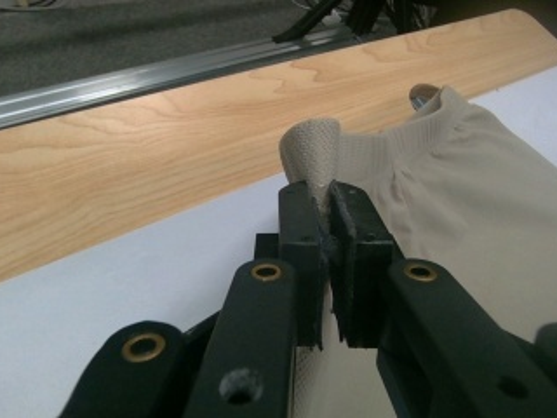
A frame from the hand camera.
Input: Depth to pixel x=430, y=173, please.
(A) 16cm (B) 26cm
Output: B
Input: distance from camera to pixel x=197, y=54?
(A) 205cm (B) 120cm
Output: B
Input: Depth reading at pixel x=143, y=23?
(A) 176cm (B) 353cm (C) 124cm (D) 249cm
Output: C
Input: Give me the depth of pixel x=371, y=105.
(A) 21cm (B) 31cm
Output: B
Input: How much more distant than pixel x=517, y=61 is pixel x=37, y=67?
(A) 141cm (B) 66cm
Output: B
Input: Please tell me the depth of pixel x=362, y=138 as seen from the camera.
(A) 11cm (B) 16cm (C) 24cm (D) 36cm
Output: C
